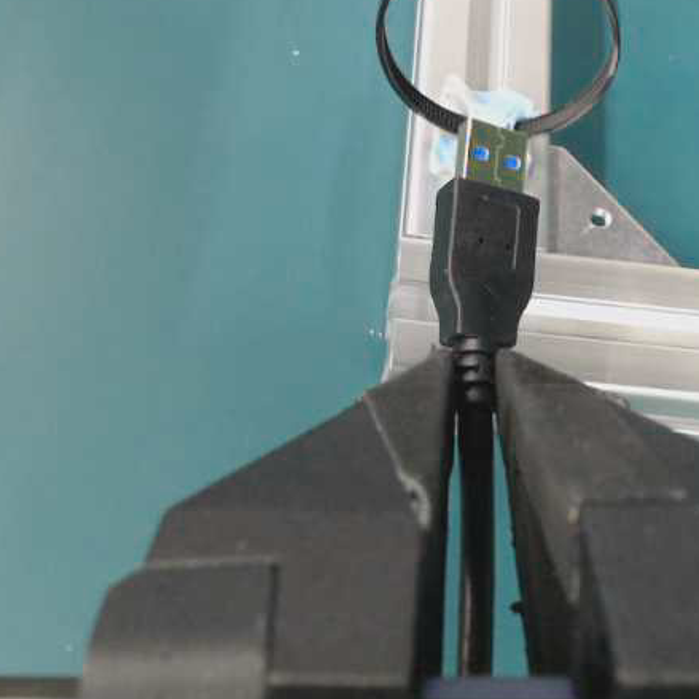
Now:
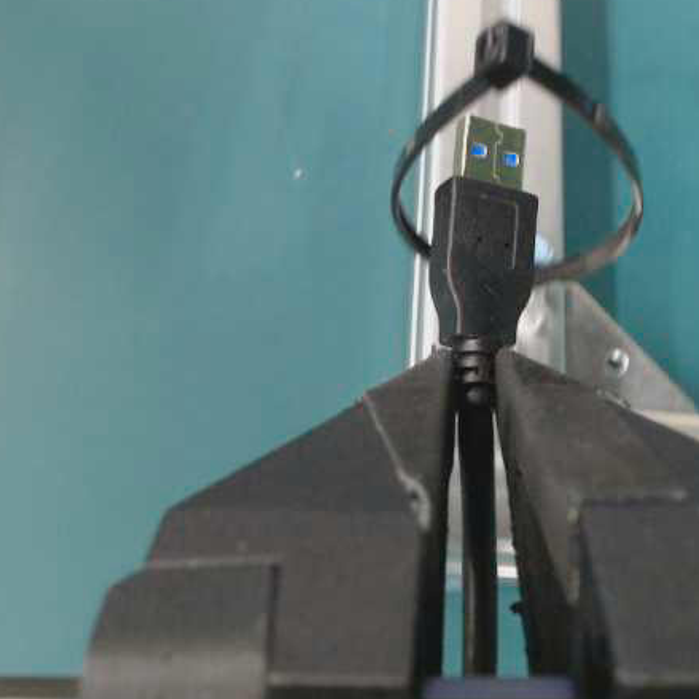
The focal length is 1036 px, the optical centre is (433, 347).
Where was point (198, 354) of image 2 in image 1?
[193, 215]
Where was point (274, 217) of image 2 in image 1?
[271, 92]
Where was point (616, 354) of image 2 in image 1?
[600, 212]
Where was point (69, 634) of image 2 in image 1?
[60, 467]
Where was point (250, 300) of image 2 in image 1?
[245, 167]
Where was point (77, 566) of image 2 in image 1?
[70, 405]
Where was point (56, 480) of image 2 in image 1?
[52, 326]
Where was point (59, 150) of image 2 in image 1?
[63, 25]
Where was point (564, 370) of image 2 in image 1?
[548, 223]
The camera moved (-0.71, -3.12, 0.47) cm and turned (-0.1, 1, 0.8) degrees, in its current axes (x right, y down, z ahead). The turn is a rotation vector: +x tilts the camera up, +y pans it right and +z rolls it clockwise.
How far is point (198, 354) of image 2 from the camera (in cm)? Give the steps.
In image 1: (193, 215)
Lens distortion: small
Without the rotation = (193, 215) rotated by (0.1, -1, -0.8) degrees = (172, 216)
Shift in y = 216 − 354 = -138 px
Pixels from centre = 216 − 347 = -131 px
Depth = (focal length × move down − pixels from centre × move ahead) / shift = (1036 × (-3.12) − (-131) × 0.47) / (-138) = (-3232.32 − (-61.57)) / (-138) = -3170.75 / (-138) = 23.0 cm
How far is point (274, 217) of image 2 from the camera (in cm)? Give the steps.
In image 1: (271, 92)
Lens distortion: small
Without the rotation = (271, 92) rotated by (0.1, -1, -0.8) degrees = (249, 92)
Shift in y = 92 − 217 = -125 px
Pixels from centre = 92 − 347 = -255 px
Depth = (focal length × move down − pixels from centre × move ahead) / shift = (1036 × (-3.12) − (-255) × 0.47) / (-125) = (-3232.32 − (-119.85)) / (-125) = -3112.47 / (-125) = 24.9 cm
